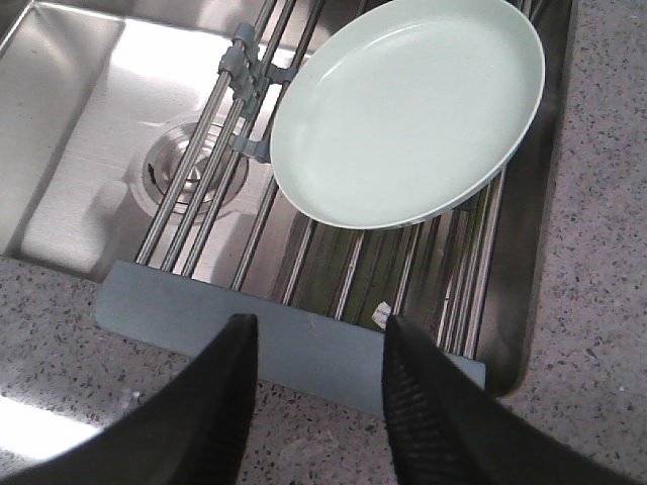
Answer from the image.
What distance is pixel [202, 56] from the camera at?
Maybe 0.577 meters.
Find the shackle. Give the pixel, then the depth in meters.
This photo doesn't show any shackle.
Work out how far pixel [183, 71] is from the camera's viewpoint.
The depth is 0.572 meters.
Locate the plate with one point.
[404, 111]
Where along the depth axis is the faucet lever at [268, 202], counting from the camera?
I don't see any faucet lever in this image.
